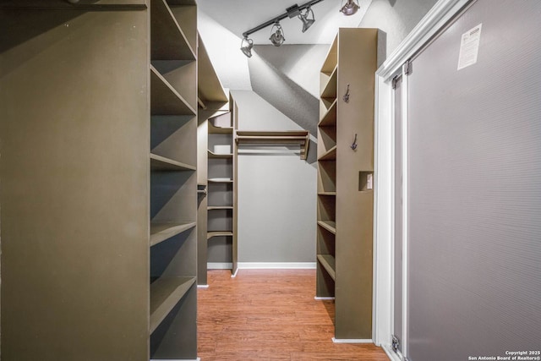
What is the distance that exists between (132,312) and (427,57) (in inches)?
72.8

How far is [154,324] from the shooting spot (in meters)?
1.01

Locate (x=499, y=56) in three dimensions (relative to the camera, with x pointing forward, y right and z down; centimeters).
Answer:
(88, 83, -45)

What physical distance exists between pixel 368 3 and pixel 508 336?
2.32 meters

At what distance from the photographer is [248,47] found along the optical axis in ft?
7.82

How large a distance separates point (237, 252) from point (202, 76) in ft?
7.66

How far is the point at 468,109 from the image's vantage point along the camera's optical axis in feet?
3.35

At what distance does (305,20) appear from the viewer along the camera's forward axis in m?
2.00

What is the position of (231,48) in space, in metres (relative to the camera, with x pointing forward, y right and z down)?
(2.59, -0.42, -1.41)

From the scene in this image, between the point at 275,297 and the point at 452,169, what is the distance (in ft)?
6.89

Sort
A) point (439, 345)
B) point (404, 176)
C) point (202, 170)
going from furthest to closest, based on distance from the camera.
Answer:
1. point (202, 170)
2. point (404, 176)
3. point (439, 345)

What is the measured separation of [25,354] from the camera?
91 centimetres

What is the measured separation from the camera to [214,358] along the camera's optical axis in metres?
1.64

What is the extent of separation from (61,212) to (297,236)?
294 centimetres

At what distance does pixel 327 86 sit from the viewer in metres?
2.34

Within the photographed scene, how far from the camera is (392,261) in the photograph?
5.66ft

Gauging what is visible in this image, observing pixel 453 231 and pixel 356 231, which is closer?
pixel 453 231

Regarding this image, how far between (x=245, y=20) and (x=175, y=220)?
1.85 meters

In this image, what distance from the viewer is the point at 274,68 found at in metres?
2.71

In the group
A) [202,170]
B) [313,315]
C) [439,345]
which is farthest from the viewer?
[202,170]

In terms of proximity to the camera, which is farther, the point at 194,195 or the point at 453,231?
the point at 194,195

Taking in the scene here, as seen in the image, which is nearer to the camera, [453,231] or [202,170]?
[453,231]

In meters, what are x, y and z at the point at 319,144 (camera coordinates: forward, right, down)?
(2.71, 0.55, -0.40)
